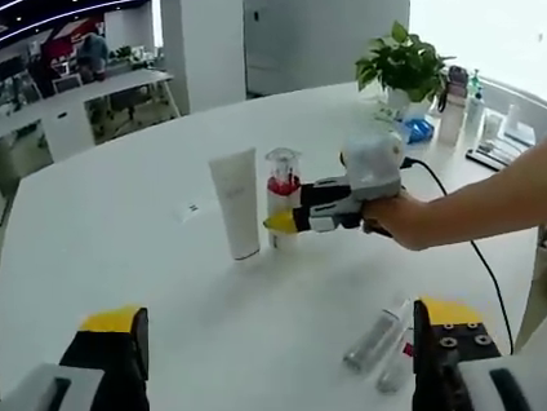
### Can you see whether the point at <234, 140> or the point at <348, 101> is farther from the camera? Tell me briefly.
Probably the point at <348, 101>.

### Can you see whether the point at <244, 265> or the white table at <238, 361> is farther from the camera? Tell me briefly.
Probably the point at <244, 265>.

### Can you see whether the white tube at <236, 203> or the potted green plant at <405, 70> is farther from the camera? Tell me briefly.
Probably the potted green plant.

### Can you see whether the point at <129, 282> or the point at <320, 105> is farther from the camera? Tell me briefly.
Probably the point at <320, 105>.

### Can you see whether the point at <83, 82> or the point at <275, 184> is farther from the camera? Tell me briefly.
Probably the point at <83, 82>.

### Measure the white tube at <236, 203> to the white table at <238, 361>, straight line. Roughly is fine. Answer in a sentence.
They're about 0.19 metres apart.

